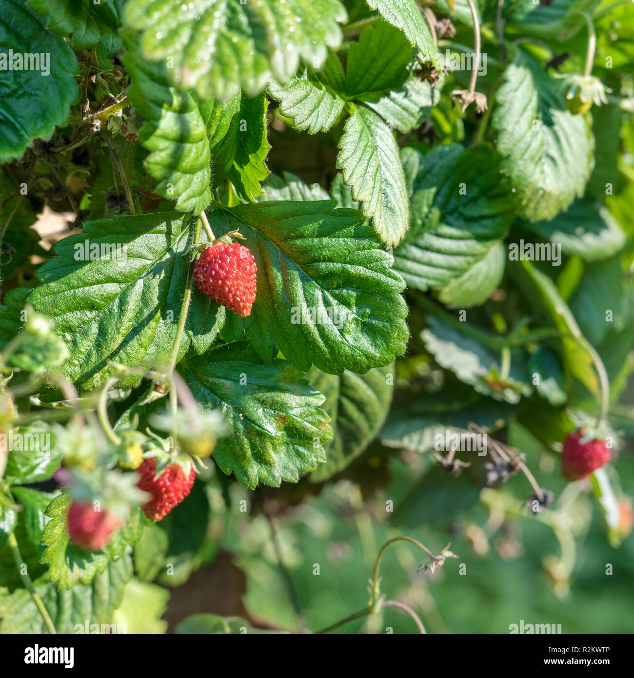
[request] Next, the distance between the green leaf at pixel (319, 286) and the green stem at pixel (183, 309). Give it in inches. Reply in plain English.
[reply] The actual distance between the green leaf at pixel (319, 286) and the green stem at pixel (183, 309) is close to 1.2 in.
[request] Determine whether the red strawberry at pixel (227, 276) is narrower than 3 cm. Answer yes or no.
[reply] yes
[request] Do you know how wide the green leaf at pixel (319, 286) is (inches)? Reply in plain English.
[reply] The real-world width of the green leaf at pixel (319, 286) is close to 1.4 in.
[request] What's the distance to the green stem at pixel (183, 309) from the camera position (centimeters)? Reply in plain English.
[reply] The green stem at pixel (183, 309) appears at a camera distance of 19.3 cm.
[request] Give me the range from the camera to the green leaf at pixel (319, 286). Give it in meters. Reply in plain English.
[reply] The distance between the lens and the green leaf at pixel (319, 286) is 0.203 m.
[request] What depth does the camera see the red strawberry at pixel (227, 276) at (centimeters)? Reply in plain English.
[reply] The camera sees the red strawberry at pixel (227, 276) at a depth of 18.6 cm.
